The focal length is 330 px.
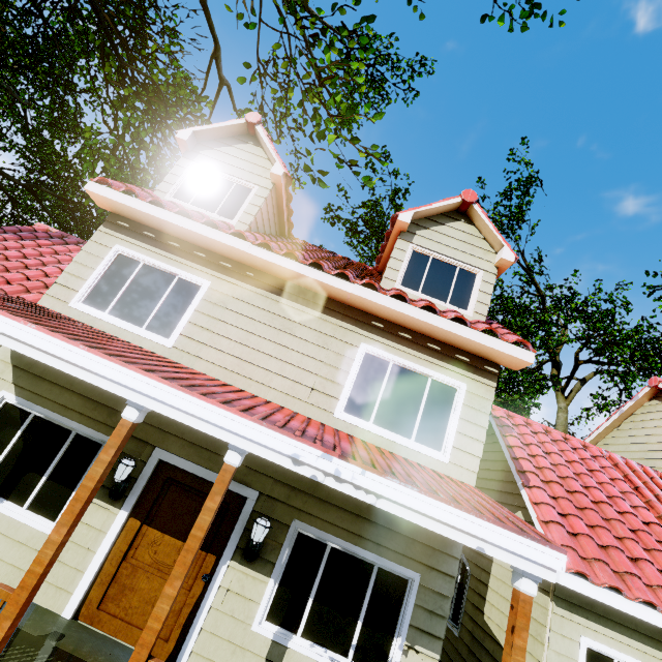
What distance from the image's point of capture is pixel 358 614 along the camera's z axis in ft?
15.1

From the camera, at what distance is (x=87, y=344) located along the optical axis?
3.71 metres

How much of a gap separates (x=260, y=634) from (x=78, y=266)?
663 cm

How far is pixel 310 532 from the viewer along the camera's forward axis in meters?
4.88

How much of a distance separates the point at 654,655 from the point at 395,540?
488 centimetres

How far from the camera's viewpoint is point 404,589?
15.6 ft

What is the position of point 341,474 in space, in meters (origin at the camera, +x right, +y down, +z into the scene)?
(0.11, 1.44, 3.32)

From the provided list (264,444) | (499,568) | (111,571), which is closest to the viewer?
(264,444)

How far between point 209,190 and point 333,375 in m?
4.71

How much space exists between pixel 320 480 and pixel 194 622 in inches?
122

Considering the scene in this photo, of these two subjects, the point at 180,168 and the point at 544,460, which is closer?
the point at 180,168

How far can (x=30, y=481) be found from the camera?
192 inches

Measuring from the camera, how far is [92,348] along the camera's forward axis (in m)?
3.78

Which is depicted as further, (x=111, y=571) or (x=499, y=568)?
(x=499, y=568)

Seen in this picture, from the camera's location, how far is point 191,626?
4.38 metres

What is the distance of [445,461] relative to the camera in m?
5.37

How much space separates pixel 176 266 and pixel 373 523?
559 centimetres

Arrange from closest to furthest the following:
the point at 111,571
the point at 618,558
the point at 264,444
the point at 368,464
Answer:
1. the point at 264,444
2. the point at 368,464
3. the point at 111,571
4. the point at 618,558

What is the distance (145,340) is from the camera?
5695mm

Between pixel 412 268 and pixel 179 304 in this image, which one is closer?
pixel 179 304

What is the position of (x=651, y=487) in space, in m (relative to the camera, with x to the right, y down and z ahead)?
(8.15, 3.99, 8.42)

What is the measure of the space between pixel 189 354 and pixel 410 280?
4.32 meters

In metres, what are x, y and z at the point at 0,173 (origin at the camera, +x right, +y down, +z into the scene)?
(-15.88, -7.58, 15.91)
